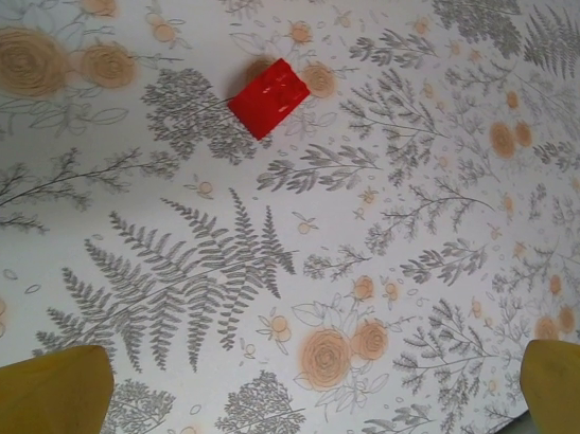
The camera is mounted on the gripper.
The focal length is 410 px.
Checking: how far is the surface at (376, 92) from my camera right now in inches?
13.4 inches
Say the depth of the surface at (315, 23). Report lengths in inches.
12.6 inches
the surface at (490, 172) vs the surface at (273, 119), which is further away
The surface at (490, 172)
how much further back is the surface at (453, 329) compared to the surface at (352, 358)
Report lengths in inches.
1.9 inches
Find the depth of the surface at (520, 219). Report lengths in inches.
16.1 inches
In three-dimensional space, how far apart are the surface at (273, 119) and the surface at (520, 219) in inches?
11.4 inches
how far away is the surface at (376, 92) from the surface at (453, 329)
Report lengths in inches.
8.3 inches
How far do you reckon the surface at (490, 172) is from the surface at (352, 358) in inches?
9.3 inches
